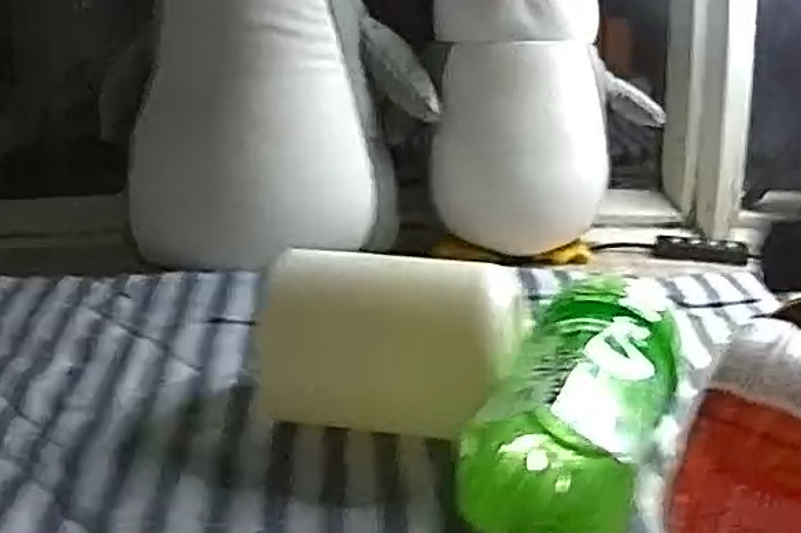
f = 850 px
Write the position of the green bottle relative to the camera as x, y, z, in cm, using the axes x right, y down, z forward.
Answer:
(5.1, 4.6, 25.1)
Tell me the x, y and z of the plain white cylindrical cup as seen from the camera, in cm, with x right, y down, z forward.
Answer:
(-0.6, 1.5, 32.2)
